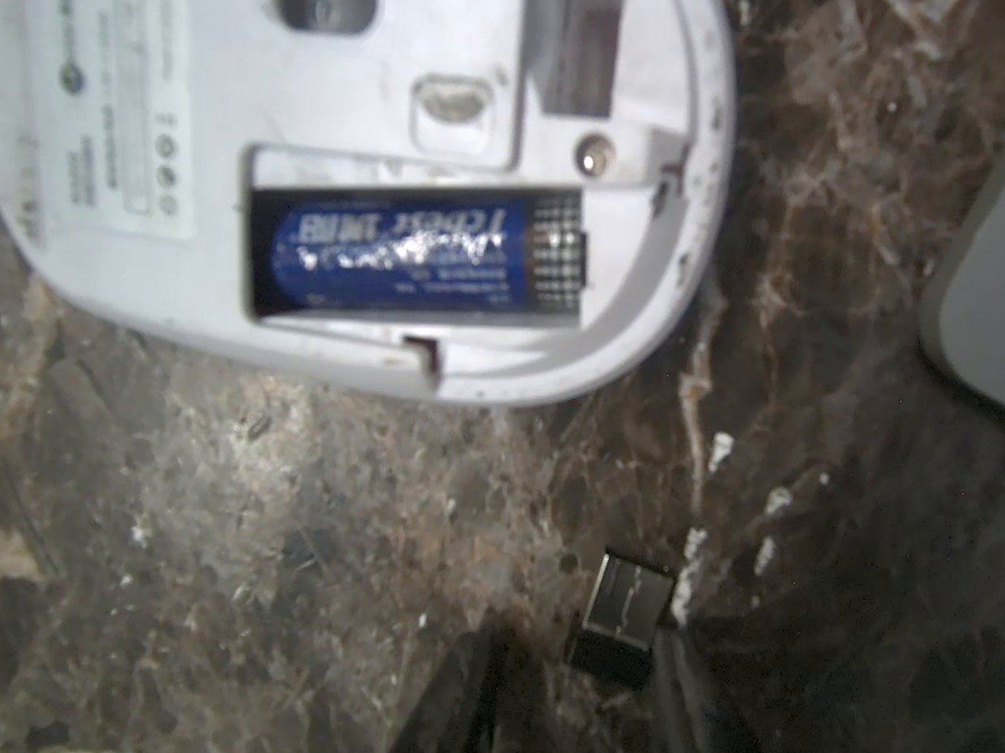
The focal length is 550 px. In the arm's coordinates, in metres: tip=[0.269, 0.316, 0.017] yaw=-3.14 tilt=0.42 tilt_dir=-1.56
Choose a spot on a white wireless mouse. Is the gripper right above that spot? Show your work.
White wireless mouse: at (352, 97)
Spot straight below the gripper: (569, 648)
Offset right in the image ≈ -0.025 m
Offset up in the image ≈ 0.077 m
Image right, in the arm's axes = (cos(yaw), sin(yaw)) = (cos(-3.14), sin(-3.14)) = (-1.000, -0.002)
Image up, in the arm's axes = (-sin(yaw), cos(yaw)) = (0.002, -1.000)
Move = offset right * image right + offset up * image up = -0.025 * (-1.000, -0.002) + 0.077 * (0.002, -1.000) = (0.025, -0.077) m
Goal = tip + move = (0.269, 0.316) + (0.025, -0.077) = (0.294, 0.239) m
Length of the move = sqrt(0.025^2 + (-0.077)^2) = 0.081 m
Lined up (within 0.02 m)? 0.081 >= 0.02, so no
